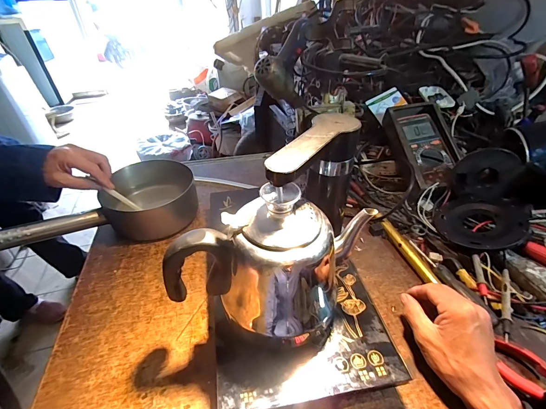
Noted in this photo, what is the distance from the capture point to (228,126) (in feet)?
6.78

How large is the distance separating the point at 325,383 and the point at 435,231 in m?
0.34

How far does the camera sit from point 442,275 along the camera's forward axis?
0.45 meters

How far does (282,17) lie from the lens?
4.928 ft

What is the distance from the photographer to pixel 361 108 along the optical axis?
71.2 cm

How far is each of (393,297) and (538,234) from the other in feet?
0.97

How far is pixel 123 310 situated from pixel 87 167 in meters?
0.24

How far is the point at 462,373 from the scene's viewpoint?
0.31 meters

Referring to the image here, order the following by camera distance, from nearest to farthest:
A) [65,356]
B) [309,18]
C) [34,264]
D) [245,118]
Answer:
[65,356]
[309,18]
[34,264]
[245,118]

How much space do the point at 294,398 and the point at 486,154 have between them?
19.42 inches

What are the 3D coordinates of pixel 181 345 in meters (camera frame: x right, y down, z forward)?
(-0.116, 0.179, 0.374)

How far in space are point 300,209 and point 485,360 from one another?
255 mm

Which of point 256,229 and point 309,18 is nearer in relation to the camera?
point 256,229

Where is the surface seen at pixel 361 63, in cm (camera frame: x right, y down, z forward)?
(18.1, -28.9, 60.2)

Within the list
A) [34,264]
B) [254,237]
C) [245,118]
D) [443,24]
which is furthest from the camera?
[245,118]

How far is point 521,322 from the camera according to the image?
1.338 ft

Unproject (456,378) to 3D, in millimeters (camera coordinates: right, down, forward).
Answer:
(192, 183, 311)

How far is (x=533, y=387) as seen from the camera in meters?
0.33

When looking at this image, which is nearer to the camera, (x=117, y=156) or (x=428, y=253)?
(x=428, y=253)

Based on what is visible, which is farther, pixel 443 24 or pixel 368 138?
pixel 443 24

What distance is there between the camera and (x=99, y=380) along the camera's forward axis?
0.34 metres

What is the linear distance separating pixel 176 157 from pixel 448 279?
1.60 metres

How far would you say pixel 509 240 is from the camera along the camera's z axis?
0.45 metres
